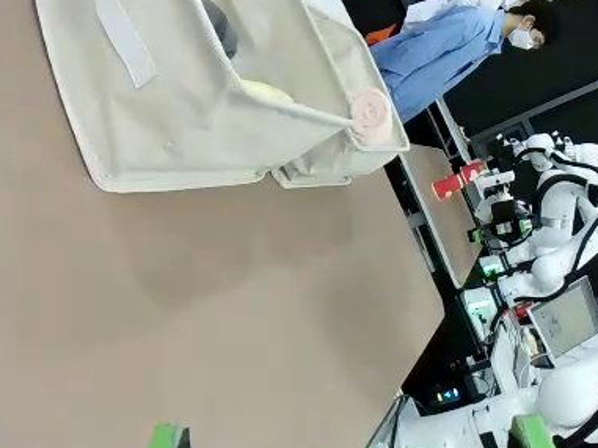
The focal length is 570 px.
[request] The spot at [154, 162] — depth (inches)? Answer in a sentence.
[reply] The spot at [154, 162] is at a depth of 16.4 inches.
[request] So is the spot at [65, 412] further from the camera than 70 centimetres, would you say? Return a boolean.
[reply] false
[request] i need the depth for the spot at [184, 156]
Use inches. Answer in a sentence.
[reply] The spot at [184, 156] lies at roughly 16.7 inches from the camera.
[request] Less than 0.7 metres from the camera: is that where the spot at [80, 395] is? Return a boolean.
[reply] true
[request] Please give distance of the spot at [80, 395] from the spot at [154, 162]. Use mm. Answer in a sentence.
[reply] A straight line from the spot at [80, 395] to the spot at [154, 162] would be 180 millimetres long.
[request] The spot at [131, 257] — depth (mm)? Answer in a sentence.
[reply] Measured from the camera, the spot at [131, 257] is 410 millimetres away.
